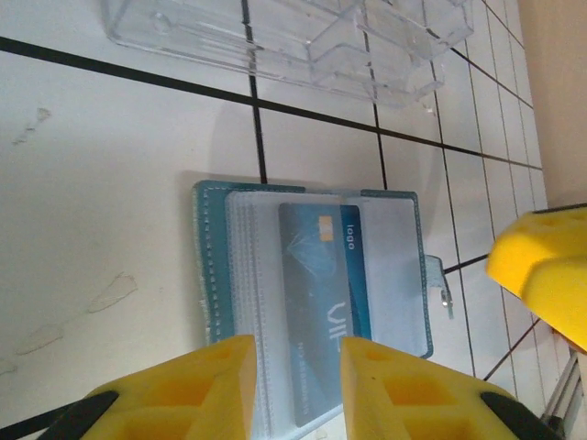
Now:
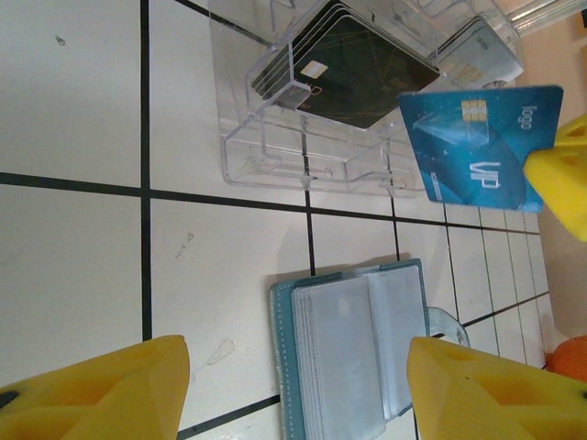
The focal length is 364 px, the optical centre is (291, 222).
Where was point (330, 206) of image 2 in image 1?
[288, 102]
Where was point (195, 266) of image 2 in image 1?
[57, 161]
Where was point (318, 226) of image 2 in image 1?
[271, 125]
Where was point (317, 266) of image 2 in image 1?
[271, 176]
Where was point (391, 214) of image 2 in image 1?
[374, 123]
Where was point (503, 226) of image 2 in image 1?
[505, 157]
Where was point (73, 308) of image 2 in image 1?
out of view
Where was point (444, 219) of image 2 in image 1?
[440, 139]
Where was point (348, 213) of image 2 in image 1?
[314, 114]
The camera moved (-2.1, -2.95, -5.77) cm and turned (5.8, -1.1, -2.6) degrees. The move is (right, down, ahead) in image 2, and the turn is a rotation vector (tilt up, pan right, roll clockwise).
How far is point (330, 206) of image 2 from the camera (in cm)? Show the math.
In image 1: (288, 102)
Lens distortion: small
Corrected for the turn = (288, 102) rotated by (-5.8, 1.1, 2.6) degrees = (299, 142)
Disparity in y = 142 − 206 = -64 px
Pixels from centre = 142 − 222 = -80 px
Depth = (focal length × move down − pixels from centre × move ahead) / disparity = (364 × (-2.95) − (-80) × (-5.77)) / (-64) = (-1073.8 − 461.6) / (-64) = -1535.4 / (-64) = 24.0 cm
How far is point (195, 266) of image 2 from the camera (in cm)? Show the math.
In image 1: (57, 161)
Lens distortion: small
Corrected for the turn = (57, 161) rotated by (-5.8, 1.1, 2.6) degrees = (72, 189)
Disparity in x = 72 − 195 = -123 px
Pixels from centre = 72 − 291 = -219 px
Depth = (focal length × move right − pixels from centre × move ahead) / disparity = (364 × (-2.1) − (-219) × (-5.77)) / (-123) = (-764.4 − 1263.63) / (-123) = -2028.03 / (-123) = 16.5 cm
